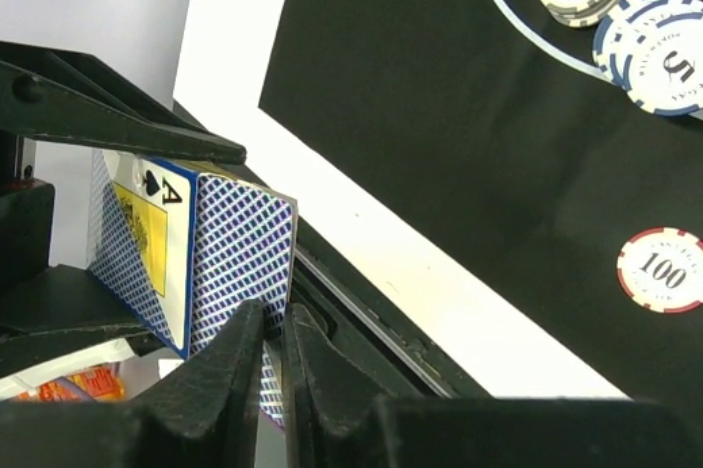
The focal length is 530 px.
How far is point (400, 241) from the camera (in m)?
0.372
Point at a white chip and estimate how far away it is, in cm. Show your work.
Pixel: (667, 267)
Edges: (667, 227), (667, 311)
Apparent size = 311 − 227 = 84 px
Physical size ≈ 3.9 cm
Distance = focal length × physical size / apparent size = 530 × 3.9 / 84 = 24.6 cm
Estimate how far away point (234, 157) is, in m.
0.199
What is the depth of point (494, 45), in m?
0.301
